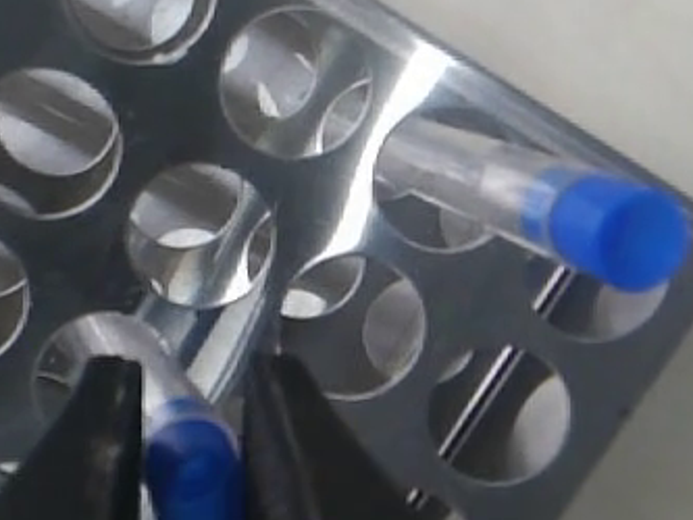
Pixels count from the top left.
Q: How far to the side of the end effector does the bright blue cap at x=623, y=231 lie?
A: right 4.7 cm
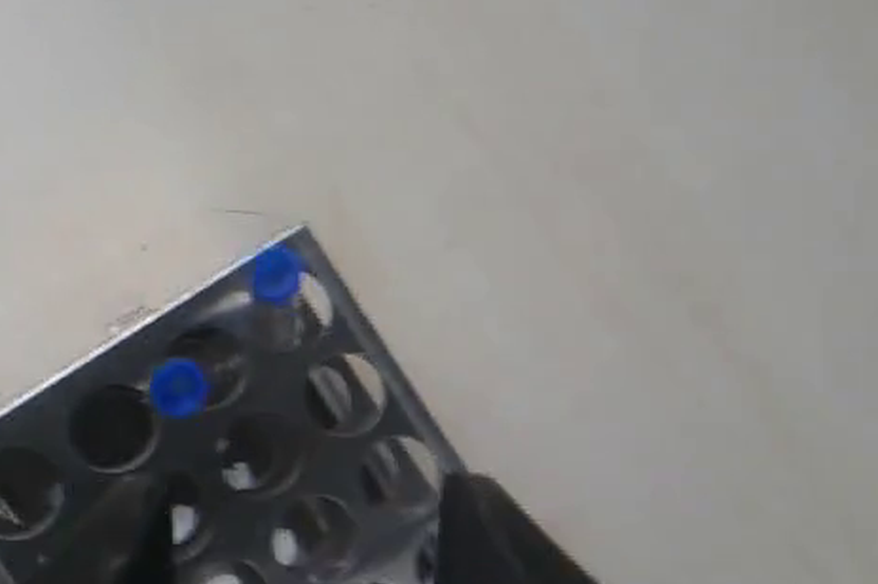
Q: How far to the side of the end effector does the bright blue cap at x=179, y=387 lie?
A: left 2.7 cm
